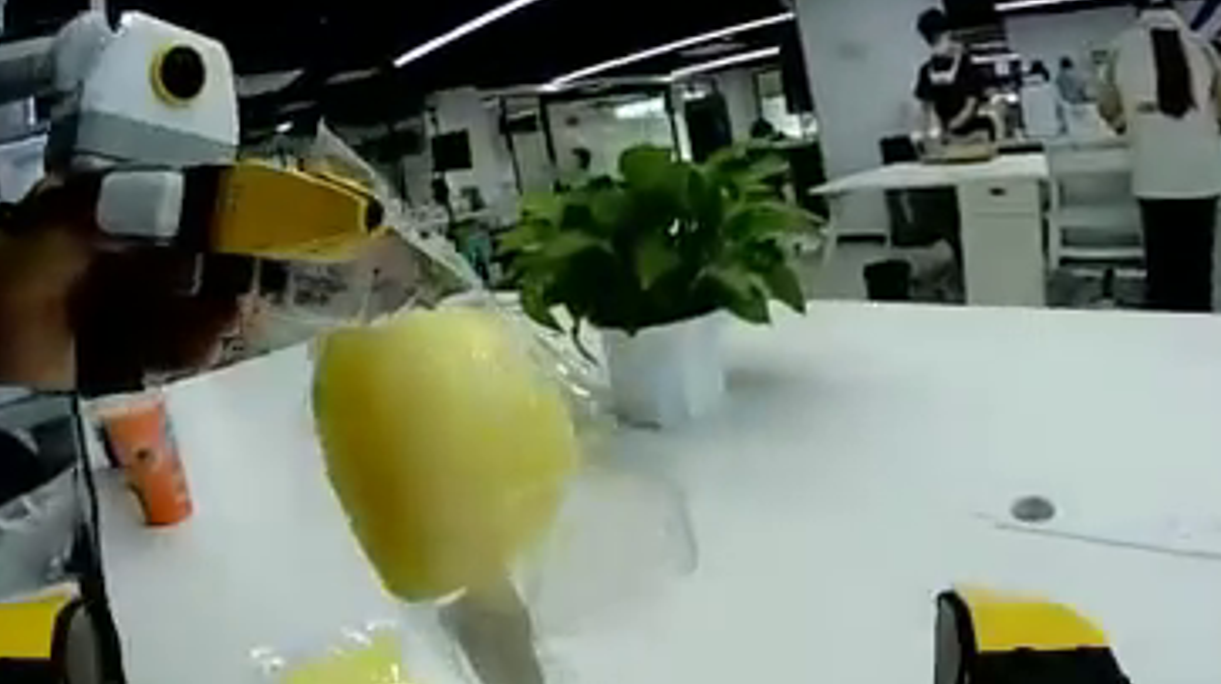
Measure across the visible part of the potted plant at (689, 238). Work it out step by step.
Actual size ≈ 28.6 cm
Opposite edges: (596, 325), (774, 160)
Size in pixels = √((774 − 596)² + (325 − 160)²) = 243 px
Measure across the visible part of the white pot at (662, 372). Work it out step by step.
Actual size ≈ 12.6 cm
Opposite edges: (613, 383), (719, 366)
Size in pixels = √((719 − 613)² + (383 − 366)²) = 107 px
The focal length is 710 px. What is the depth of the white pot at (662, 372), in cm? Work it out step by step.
Distance from the camera = focal length × actual size / size in pixels = 710 × 12.6 / 107 = 83.6 cm
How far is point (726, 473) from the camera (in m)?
0.662
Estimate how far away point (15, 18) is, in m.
3.106
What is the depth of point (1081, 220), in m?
2.303
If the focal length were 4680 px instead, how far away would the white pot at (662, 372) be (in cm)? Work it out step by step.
Distance from the camera = focal length × actual size / size in pixels = 4680 × 12.6 / 107 = 551.1 cm
